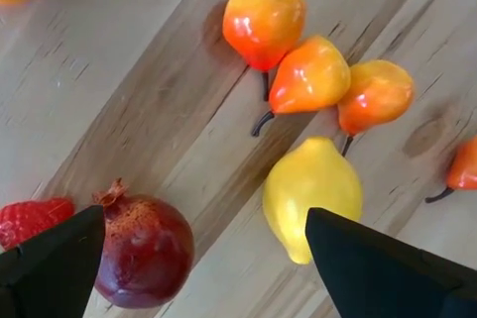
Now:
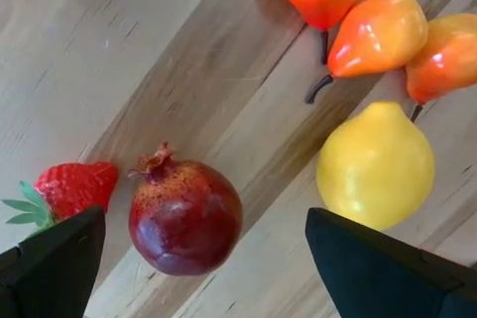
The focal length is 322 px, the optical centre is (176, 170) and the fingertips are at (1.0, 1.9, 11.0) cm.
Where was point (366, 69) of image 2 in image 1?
[302, 108]
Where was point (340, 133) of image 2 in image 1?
[282, 164]
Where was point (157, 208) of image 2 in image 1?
[111, 246]
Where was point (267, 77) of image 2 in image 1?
[215, 112]
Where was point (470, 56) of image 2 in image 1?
[387, 98]
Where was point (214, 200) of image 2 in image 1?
[165, 236]
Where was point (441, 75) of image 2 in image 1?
[365, 113]
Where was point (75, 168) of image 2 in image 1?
[29, 207]
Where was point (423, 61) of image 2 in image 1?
[350, 100]
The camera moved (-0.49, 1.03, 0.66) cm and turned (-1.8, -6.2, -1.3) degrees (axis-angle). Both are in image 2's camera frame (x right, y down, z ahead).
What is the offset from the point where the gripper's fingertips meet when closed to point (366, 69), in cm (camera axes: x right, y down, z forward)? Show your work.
In image 1: (302, 108)
Lens distortion: small
Corrected for the turn = (302, 108) rotated by (1.8, 6.2, 1.3) degrees = (347, 97)
Parallax in y = 97 - 69 = 28 px
Pixels from centre = 97 - 170 = -73 px
Depth = (focal length * move down - pixels from centre * move ahead) / parallax = (322 * 1.03 - (-73) * 0.66) / 28 = (331.66 - (-48.18)) / 28 = 379.84 / 28 = 13.6 cm
Right of the camera = (x - centre x) * depth / focal length = (366 - 176) * 13.6 / 322 = 8.0 cm
Down from the camera = (y - centre y) * depth / focal length = (69 - 170) * 13.6 / 322 = -4.3 cm
From the fingertips = (right, down, depth) - fingertips = (8.0, -4.3, 13.6) - (1.0, 1.9, 11.0) = (7.0, -6.2, 2.6) cm
If I closed now, would that point be between the fingertips? no
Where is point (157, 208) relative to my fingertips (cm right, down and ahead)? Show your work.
In image 1: (111, 246)
Lens distortion: small
Corrected for the turn = (111, 246) rotated by (1.8, 6.2, 1.3) degrees = (145, 233)
Parallax in y = 233 - 208 = 25 px
Pixels from centre = 233 - 170 = 63 px
Depth = (focal length * move down - pixels from centre * move ahead) / parallax = (322 * 1.03 - 63 * 0.66) / 25 = (331.66 - 41.58) / 25 = 290.08 / 25 = 11.6 cm
Right of the camera = (x - centre x) * depth / focal length = (157 - 176) * 11.6 / 322 = -0.7 cm
Down from the camera = (y - centre y) * depth / focal length = (208 - 170) * 11.6 / 322 = 1.4 cm
From the fingertips = (right, down, depth) - fingertips = (-0.7, 1.4, 11.6) - (1.0, 1.9, 11.0) = (-1.7, -0.5, 0.6) cm
If I closed now, would that point be between the fingertips? maybe
